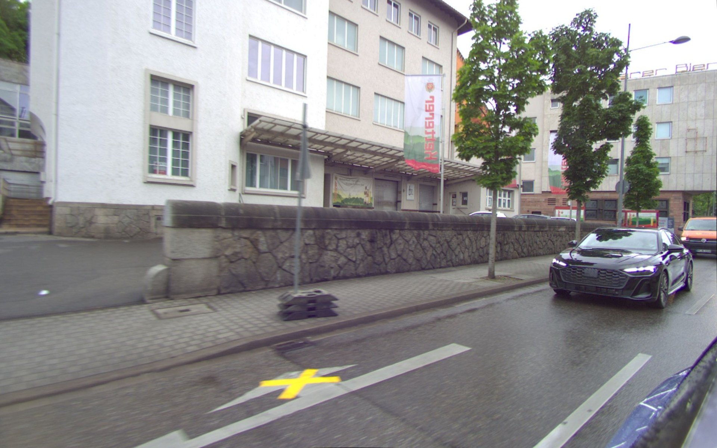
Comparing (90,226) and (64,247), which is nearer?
(64,247)

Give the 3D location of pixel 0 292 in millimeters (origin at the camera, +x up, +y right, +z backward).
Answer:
(-1107, -5610, -5886)

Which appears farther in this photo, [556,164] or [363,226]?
[556,164]

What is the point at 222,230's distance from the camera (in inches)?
261

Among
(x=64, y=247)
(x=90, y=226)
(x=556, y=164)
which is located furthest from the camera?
(x=556, y=164)

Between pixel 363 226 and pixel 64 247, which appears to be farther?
pixel 64 247

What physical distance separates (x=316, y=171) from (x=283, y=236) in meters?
14.2

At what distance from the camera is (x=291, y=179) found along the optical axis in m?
21.1

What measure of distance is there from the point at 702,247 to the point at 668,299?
14.5 m

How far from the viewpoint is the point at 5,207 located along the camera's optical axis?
49.5ft

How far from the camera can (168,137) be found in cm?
1465

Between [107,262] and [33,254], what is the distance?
7.44 feet

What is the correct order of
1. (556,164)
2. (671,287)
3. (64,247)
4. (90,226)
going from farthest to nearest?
(556,164) > (90,226) > (64,247) > (671,287)

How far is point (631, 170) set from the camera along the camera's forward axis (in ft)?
59.4

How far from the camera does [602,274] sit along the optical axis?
264 inches

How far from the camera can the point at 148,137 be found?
46.2ft

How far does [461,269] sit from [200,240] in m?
7.07

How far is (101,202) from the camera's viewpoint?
13.1m

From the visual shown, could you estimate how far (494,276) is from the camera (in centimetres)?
924

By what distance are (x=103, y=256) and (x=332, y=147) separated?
13834 mm

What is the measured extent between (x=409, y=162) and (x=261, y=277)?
6231 millimetres

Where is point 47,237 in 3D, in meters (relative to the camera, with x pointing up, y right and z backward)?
(-0.57, -10.25, -12.40)

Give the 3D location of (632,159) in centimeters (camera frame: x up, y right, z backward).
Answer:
(288, 1394, -1851)
